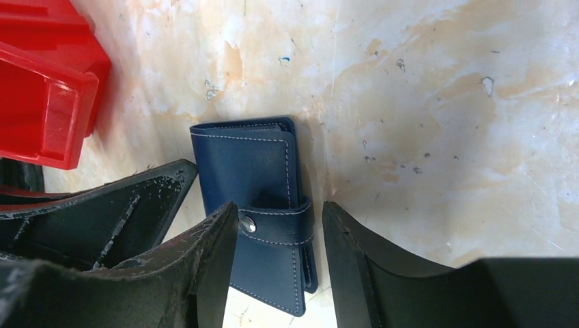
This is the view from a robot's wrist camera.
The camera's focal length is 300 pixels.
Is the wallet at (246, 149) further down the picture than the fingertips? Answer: no
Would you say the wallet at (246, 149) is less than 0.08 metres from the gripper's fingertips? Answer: yes
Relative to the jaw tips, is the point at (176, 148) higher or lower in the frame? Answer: higher
